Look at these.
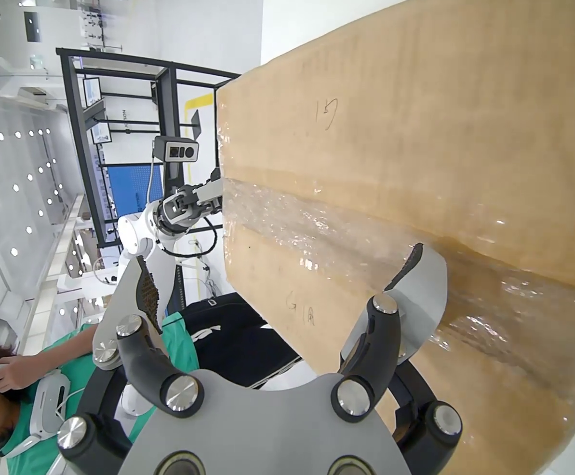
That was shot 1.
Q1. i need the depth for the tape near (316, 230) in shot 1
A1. 168 millimeters

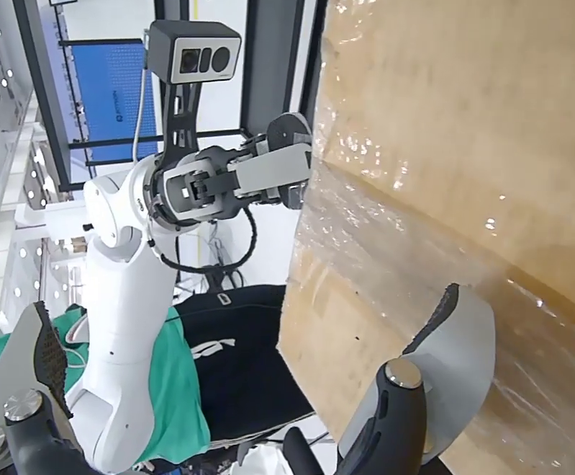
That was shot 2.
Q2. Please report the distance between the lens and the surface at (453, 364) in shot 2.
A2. 79 millimeters

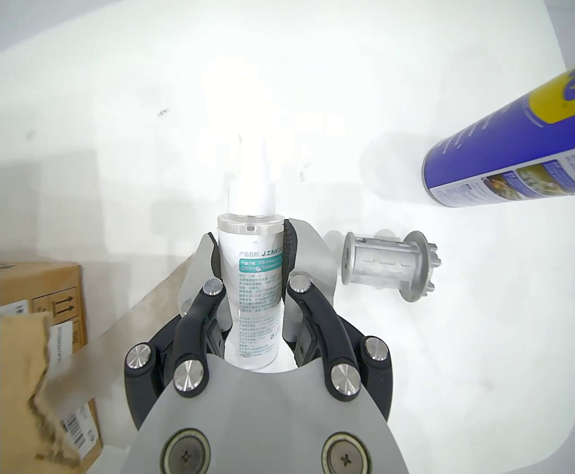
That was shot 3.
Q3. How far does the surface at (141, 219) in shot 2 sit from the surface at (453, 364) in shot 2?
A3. 286 millimeters

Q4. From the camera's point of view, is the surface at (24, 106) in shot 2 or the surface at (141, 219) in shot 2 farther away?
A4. the surface at (24, 106) in shot 2

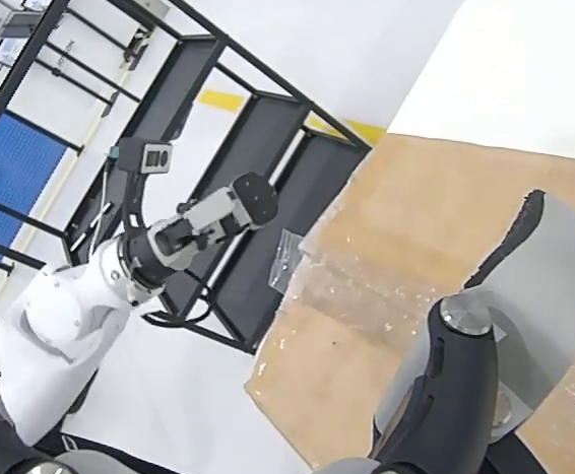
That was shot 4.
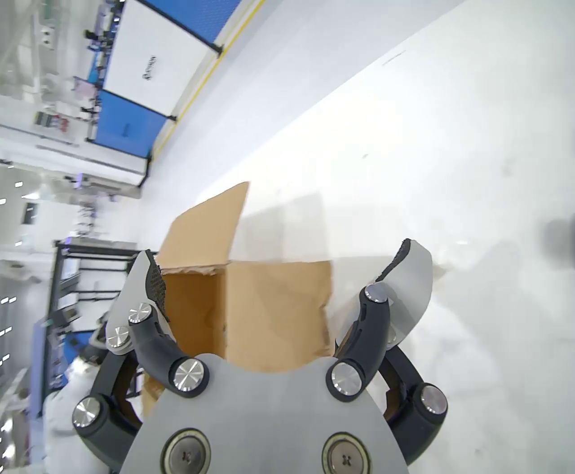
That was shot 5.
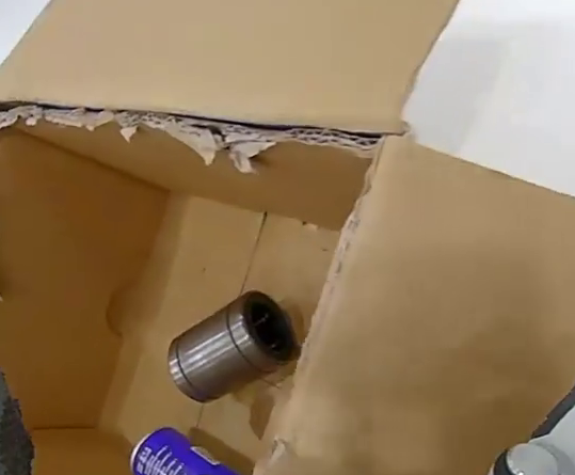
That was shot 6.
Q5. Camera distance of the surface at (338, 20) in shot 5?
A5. 1244 millimeters

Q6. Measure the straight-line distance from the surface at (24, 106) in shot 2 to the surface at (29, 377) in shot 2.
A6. 6528 millimeters

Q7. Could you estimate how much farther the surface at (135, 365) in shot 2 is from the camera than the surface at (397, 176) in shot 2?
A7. 267 millimeters

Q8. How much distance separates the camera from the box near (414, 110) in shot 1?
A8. 99 millimeters

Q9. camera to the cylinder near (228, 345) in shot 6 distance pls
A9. 308 millimeters

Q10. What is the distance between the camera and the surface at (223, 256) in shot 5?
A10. 262 millimeters

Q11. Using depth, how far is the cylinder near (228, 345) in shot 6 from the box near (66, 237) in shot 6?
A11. 163 millimeters

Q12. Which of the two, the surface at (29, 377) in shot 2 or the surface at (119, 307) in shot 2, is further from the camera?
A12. the surface at (119, 307) in shot 2

